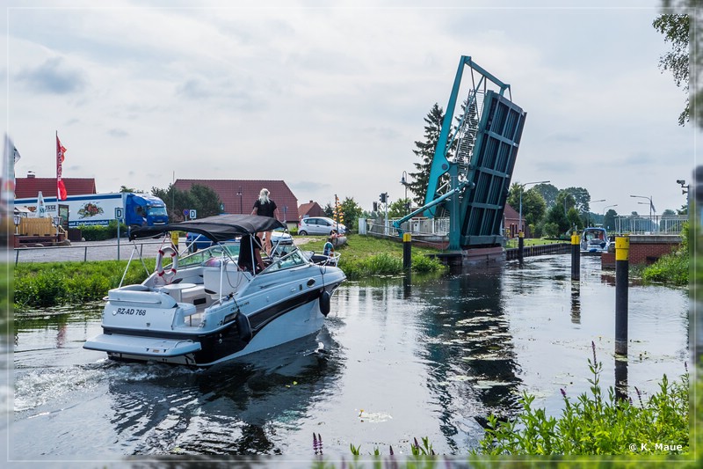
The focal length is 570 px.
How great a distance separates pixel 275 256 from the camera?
1042 cm

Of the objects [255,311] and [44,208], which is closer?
[255,311]

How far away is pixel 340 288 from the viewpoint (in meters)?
17.9

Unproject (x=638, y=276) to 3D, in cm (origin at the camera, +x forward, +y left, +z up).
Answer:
(2023, -1017, -150)

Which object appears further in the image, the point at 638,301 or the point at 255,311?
the point at 638,301

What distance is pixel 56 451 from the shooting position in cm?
484

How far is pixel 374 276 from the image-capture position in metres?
21.8

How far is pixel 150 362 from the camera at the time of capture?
788 centimetres

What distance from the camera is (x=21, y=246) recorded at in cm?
2184

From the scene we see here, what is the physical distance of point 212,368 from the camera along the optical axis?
7.86 meters

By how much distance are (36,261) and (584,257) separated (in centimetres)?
3051

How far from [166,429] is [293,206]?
3819cm

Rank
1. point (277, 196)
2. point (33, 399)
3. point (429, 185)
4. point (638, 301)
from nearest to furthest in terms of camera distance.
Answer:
point (33, 399)
point (638, 301)
point (429, 185)
point (277, 196)

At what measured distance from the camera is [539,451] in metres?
3.40

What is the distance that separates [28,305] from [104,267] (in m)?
3.26

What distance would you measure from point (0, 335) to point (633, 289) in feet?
58.2

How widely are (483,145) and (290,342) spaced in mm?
17905

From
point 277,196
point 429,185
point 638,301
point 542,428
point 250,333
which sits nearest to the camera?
point 542,428

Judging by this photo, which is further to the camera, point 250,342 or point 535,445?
point 250,342

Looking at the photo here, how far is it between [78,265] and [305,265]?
373 inches

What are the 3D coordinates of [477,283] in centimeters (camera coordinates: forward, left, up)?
(1939, -428, -167)

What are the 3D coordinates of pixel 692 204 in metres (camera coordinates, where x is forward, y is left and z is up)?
(1.65, -0.99, 0.09)

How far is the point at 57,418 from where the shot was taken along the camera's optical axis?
18.6 feet
